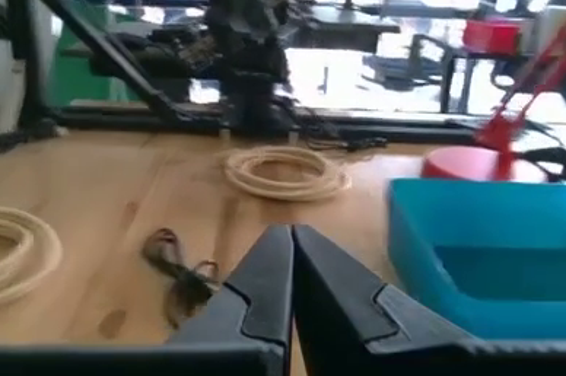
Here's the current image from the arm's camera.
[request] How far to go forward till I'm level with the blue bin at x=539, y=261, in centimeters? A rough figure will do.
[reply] about 29 centimeters
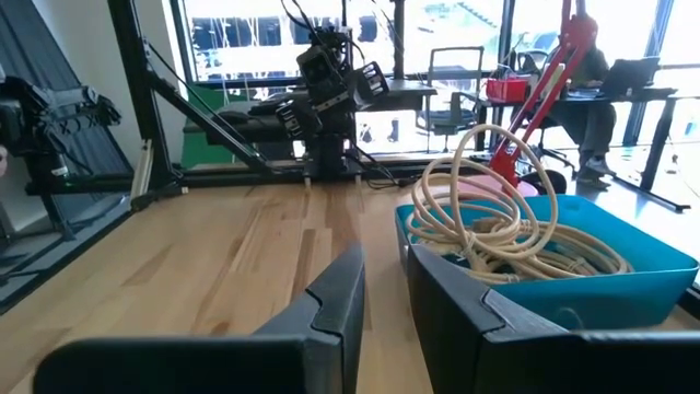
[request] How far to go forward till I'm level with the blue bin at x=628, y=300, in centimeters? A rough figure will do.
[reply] about 17 centimeters
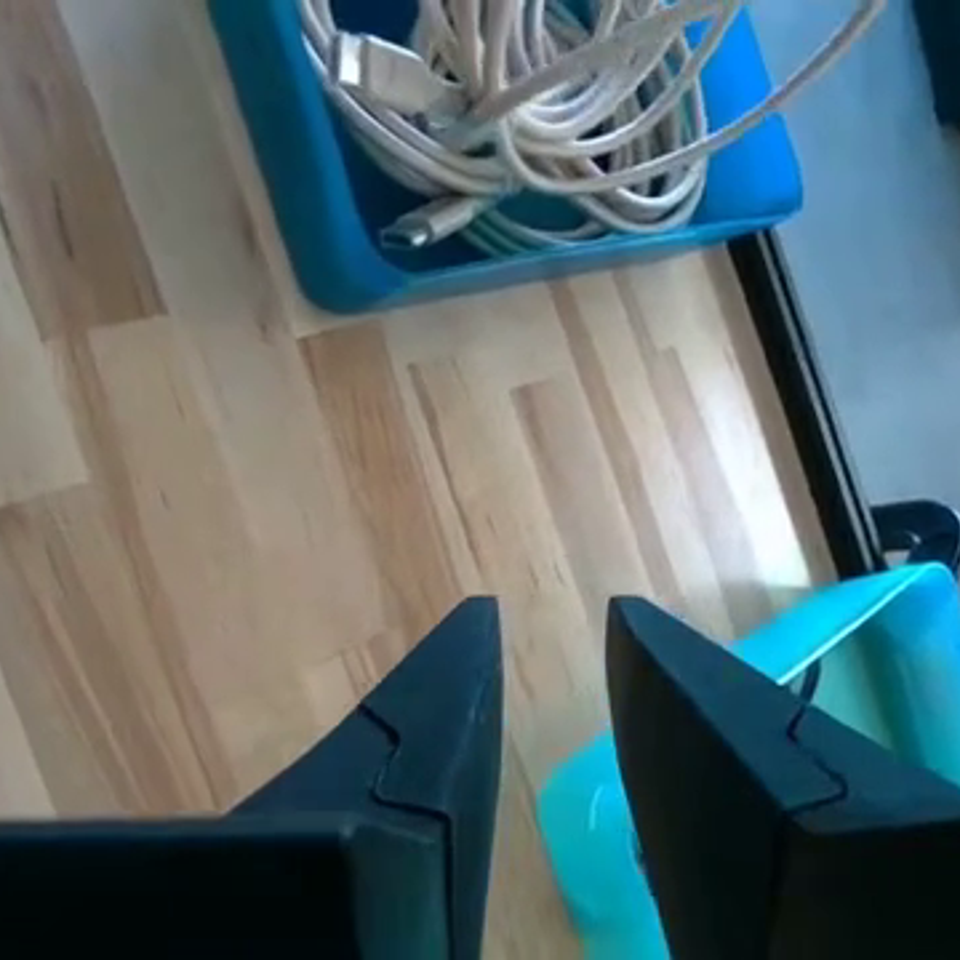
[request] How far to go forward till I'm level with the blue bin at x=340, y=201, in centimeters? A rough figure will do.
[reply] about 21 centimeters
